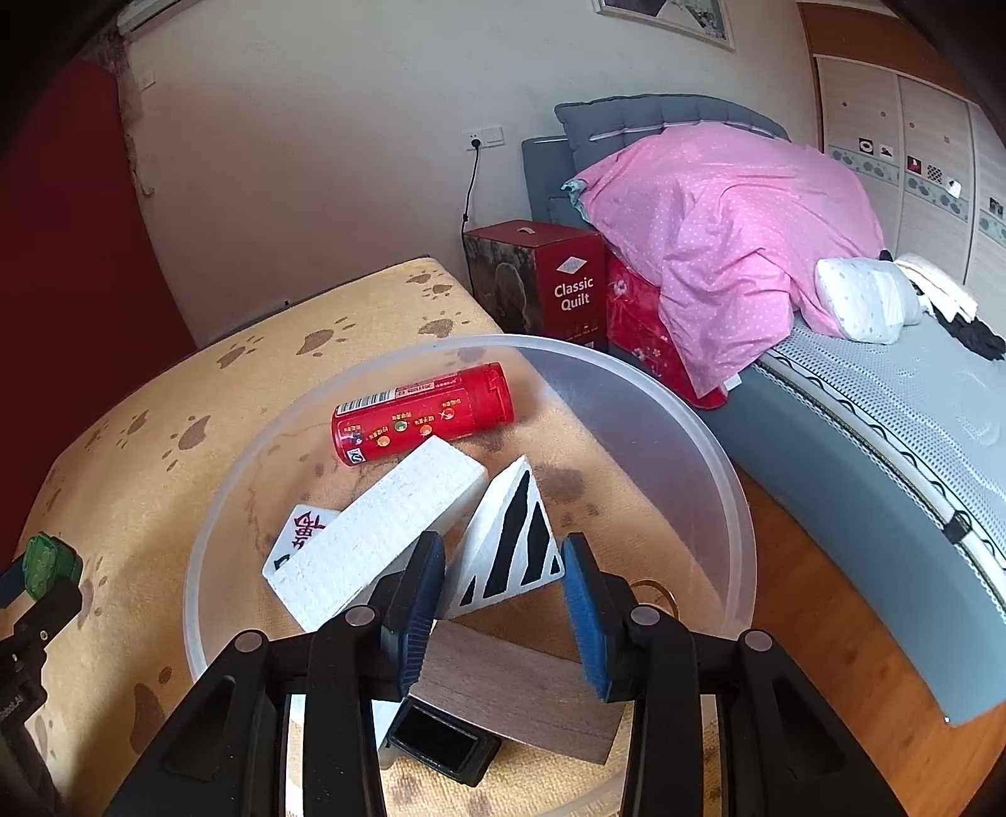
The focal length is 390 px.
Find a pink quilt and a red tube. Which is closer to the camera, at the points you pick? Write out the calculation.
Pink quilt: at (724, 217), depth ~ 70.8 cm
Red tube: at (452, 406), depth ~ 18.0 cm
Comparison: 18.0 < 70.8
Closer to the camera: red tube
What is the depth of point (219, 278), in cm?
110.9
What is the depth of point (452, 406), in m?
0.180
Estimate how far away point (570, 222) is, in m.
1.286
